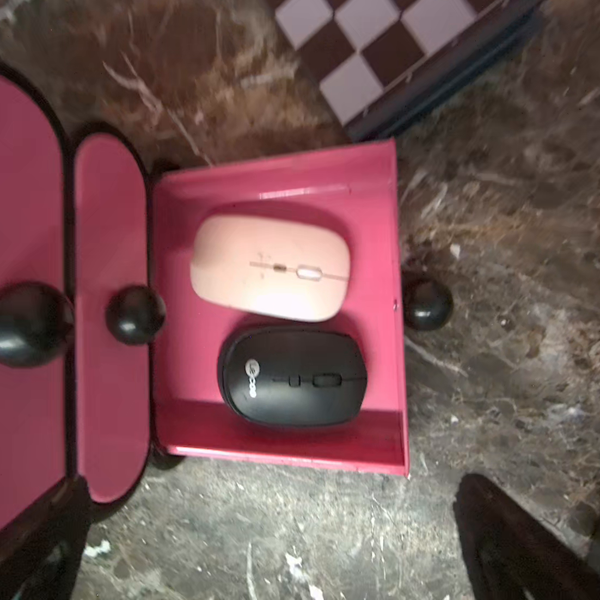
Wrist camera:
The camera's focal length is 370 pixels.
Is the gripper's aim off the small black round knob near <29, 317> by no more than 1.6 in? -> no
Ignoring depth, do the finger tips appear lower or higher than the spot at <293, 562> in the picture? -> higher
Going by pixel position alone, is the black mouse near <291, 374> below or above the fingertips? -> above
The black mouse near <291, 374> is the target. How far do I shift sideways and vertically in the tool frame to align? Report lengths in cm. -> right 1.2 / down 5.9
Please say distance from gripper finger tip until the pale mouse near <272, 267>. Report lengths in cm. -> 14.9
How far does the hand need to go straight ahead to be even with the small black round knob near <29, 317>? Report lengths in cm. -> 4.8
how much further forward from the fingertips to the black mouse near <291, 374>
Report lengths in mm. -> 115
